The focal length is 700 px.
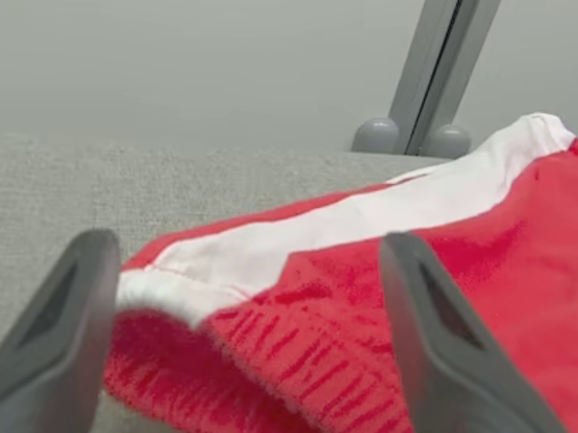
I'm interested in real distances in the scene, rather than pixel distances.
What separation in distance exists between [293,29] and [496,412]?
1.683 ft

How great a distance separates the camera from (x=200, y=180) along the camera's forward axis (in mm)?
270

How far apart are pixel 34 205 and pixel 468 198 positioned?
14.5 centimetres

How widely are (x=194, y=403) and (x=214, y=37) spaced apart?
45.6 cm

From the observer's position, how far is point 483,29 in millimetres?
586

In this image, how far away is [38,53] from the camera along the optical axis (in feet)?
1.756

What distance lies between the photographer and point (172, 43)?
21.58 inches

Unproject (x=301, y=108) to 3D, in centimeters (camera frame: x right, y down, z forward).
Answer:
(1.1, -9.4, 60.2)

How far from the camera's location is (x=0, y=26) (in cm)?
51.8

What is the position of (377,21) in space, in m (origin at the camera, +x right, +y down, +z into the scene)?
(0.073, -0.159, 0.567)

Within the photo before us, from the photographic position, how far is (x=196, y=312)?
12.5 cm

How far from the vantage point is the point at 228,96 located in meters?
0.583

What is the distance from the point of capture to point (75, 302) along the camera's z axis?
87 millimetres

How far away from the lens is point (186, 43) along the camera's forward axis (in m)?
0.550

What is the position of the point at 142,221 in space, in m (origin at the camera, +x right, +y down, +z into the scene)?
(-0.049, 0.002, 0.234)
